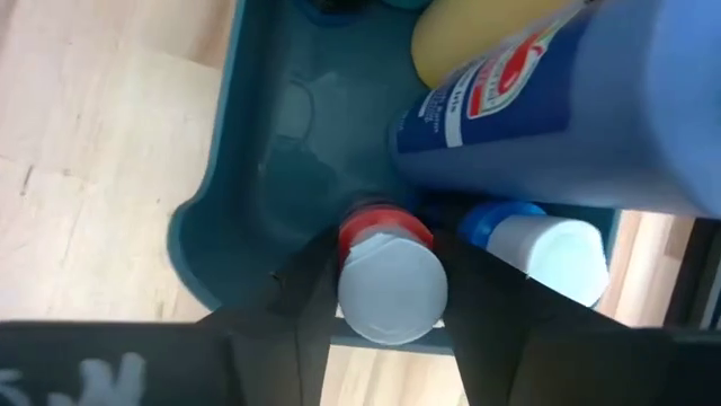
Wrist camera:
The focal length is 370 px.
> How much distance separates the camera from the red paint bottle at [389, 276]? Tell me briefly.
The red paint bottle at [389, 276] sits about 85 mm away.
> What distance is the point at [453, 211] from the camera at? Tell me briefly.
Close to 146 mm.
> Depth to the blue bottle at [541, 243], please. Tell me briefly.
Maybe 94 mm.
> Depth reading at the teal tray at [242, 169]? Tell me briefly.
Around 161 mm.
